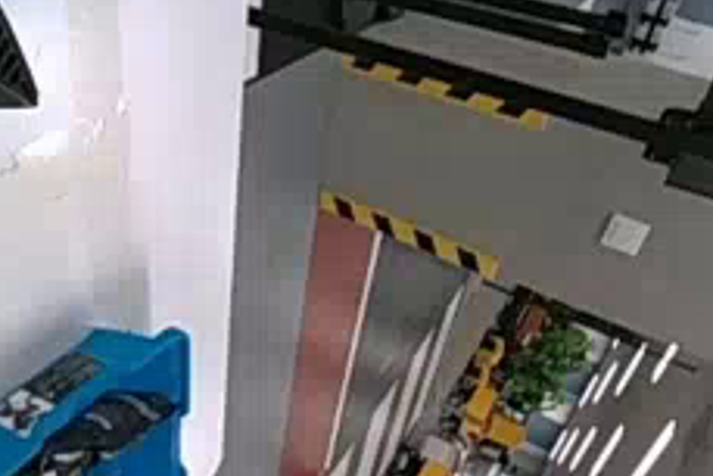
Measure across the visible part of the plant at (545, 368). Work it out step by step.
Real span ≈ 78.3 cm
Opposite edges: (522, 351), (562, 381)
Apparent span = √((562 − 522)² + (381 − 351)²) = 50 px
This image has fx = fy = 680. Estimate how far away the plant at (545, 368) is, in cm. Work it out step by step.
Distance from the camera = focal length × real span ÷ apparent span = 680 × 78.3 ÷ 50 = 1064.9 cm
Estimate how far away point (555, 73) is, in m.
2.426
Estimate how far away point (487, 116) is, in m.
2.336
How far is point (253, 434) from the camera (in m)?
3.539
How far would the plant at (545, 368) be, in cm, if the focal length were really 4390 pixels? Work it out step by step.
Distance from the camera = focal length × real span ÷ apparent span = 4390 × 78.3 ÷ 50 = 6874.7 cm
